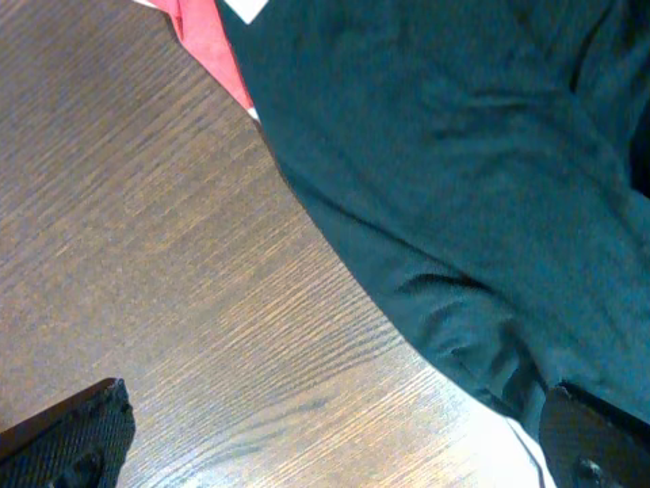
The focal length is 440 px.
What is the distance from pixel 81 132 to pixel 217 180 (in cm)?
7.8

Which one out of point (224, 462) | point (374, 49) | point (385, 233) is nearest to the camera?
point (374, 49)

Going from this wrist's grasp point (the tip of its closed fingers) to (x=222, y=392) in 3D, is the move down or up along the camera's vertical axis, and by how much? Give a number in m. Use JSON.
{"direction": "down", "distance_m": 0.057}

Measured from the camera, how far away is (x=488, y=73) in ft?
0.77

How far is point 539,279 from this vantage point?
0.833 feet

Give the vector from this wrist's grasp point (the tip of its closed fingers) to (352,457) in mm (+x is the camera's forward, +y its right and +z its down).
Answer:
(187, 16, 103)

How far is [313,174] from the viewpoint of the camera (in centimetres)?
24.1

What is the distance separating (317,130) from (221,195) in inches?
2.58

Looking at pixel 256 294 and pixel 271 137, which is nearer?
pixel 271 137

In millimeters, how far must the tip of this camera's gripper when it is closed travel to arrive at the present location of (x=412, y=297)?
168

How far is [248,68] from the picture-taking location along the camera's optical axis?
0.744ft

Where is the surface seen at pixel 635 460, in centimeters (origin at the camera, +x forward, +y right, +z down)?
(6.6, 4.8, 3.3)

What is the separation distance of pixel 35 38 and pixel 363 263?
213mm

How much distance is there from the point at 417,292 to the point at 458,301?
0.081ft

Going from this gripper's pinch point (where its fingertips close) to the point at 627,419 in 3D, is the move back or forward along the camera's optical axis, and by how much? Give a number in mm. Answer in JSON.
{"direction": "back", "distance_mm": 23}

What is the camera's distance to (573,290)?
0.838 feet

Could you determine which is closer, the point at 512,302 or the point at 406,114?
the point at 406,114

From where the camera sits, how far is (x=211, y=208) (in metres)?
0.25

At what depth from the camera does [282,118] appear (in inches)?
9.20

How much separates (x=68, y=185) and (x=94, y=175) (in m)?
0.02

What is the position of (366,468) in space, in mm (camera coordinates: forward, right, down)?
(283, 27, 145)

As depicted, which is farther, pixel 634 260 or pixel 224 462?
pixel 224 462

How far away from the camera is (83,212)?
0.25m

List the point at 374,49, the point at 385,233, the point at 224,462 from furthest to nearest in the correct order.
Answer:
the point at 224,462 > the point at 385,233 > the point at 374,49

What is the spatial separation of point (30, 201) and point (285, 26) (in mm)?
171

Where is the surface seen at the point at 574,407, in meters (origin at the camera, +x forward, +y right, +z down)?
(0.082, 0.047, 0.031)

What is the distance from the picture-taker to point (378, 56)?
0.23 metres
